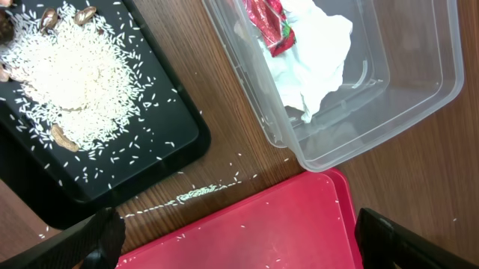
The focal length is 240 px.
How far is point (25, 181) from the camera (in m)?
0.238
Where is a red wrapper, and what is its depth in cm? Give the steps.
Pixel: (271, 27)
Opposite edges: (258, 28), (286, 16)
Size in pixels = sqrt((286 - 258)^2 + (28 - 16)^2) = 30 px
Real size: about 2.9 cm
Depth = focal length * real size / size in pixels = 240 * 2.9 / 30 = 23.2 cm
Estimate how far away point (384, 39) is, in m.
0.307
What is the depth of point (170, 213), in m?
0.310
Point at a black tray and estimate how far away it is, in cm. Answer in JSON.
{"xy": [176, 146], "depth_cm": 29.0}
